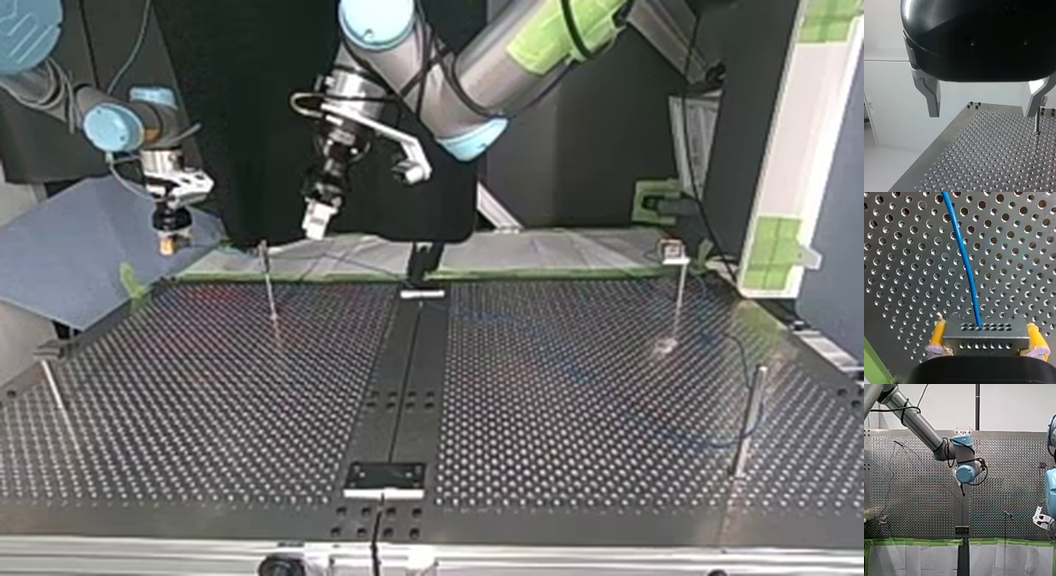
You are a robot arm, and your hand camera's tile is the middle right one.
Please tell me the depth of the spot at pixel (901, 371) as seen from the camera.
0.39 m

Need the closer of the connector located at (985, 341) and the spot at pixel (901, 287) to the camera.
the connector located at (985, 341)

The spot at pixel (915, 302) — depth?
0.32 m

